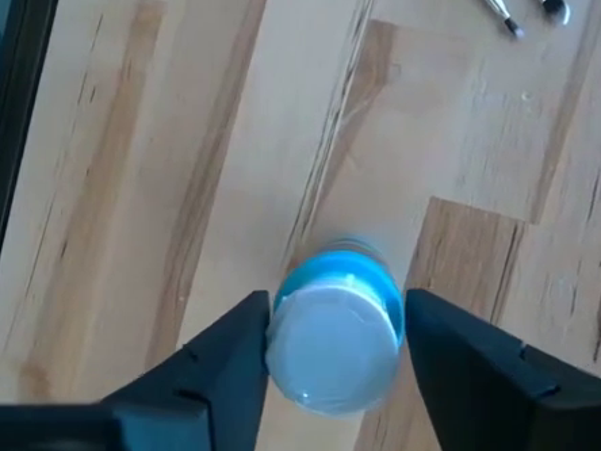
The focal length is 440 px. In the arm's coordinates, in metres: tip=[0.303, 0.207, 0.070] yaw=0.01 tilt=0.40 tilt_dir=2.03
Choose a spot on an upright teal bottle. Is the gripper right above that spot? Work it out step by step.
Upright teal bottle: pixel (335, 327)
Going straight down, the gripper lands at: (346, 304)
Error right in the image: about 0.000 m
Error up in the image: about -0.001 m
Image right, in the arm's axes = (cos(yaw), sin(yaw)) = (cos(0.01), sin(0.01)) = (1.000, 0.010)
Image up, in the arm's axes = (-sin(yaw), cos(yaw)) = (-0.010, 1.000)
Move = error right * image right + error up * image up = 0.000 * (1.000, 0.010) + (-0.001) * (-0.010, 1.000) = (0.000, -0.001) m
Target = tip + move = (0.303, 0.207) + (0.000, -0.001) = (0.303, 0.206) m
Length of the move = sqrt(0.000^2 + (-0.001)^2) = 0.001 m
Lined up (within 0.02 m)? 0.001 < 0.02, so yes
